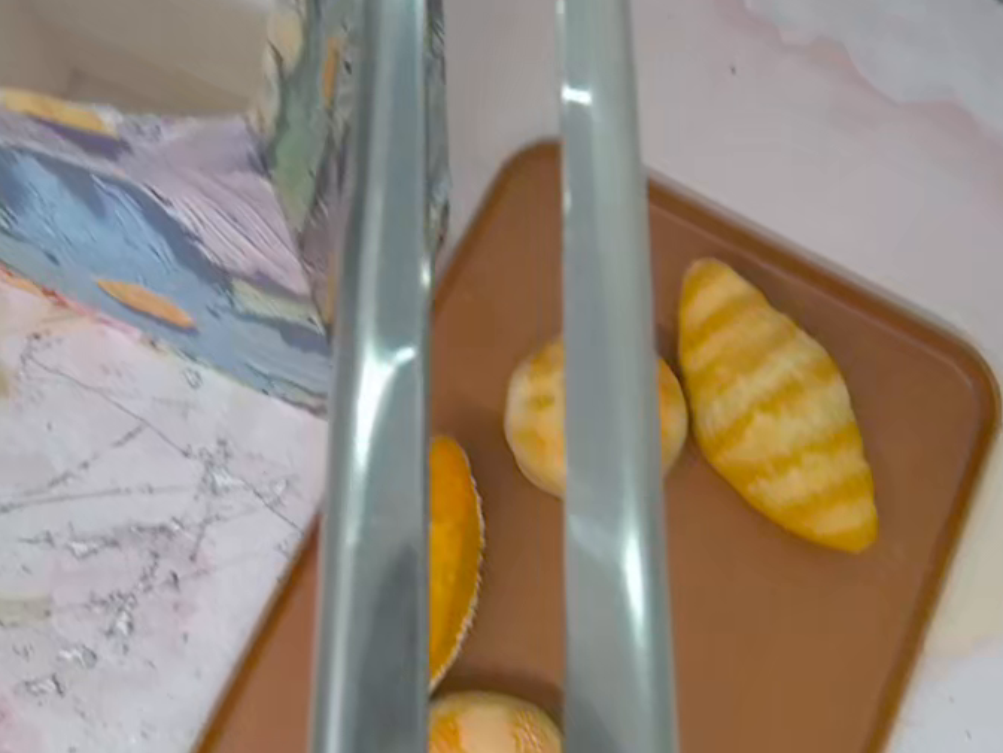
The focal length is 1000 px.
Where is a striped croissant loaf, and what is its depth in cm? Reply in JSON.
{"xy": [778, 431], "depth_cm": 43.7}
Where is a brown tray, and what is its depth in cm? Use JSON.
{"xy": [798, 624], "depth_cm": 46.2}
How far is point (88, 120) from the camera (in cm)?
24.1
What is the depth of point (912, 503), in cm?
47.7
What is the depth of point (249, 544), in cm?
46.2
